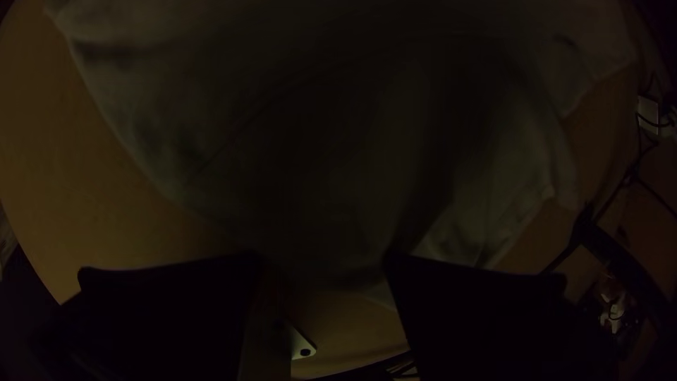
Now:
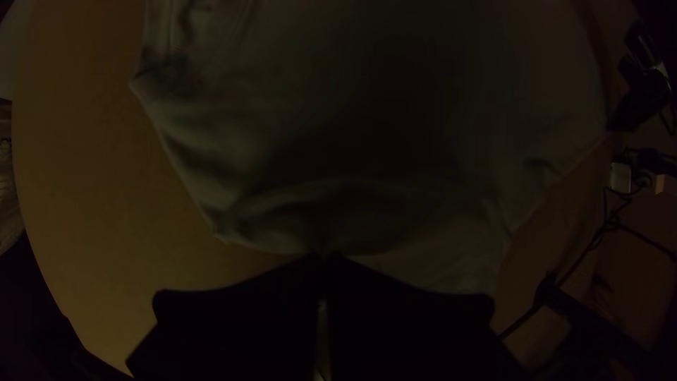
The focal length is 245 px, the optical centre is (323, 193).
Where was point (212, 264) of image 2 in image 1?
[130, 188]
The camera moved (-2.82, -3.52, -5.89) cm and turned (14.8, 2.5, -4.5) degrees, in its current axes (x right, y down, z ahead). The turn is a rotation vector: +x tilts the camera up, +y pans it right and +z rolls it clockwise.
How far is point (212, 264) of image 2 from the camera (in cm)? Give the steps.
Match in image 1: (130, 188)
Lens distortion: too large to triangulate
Estimated depth: about 14.9 cm
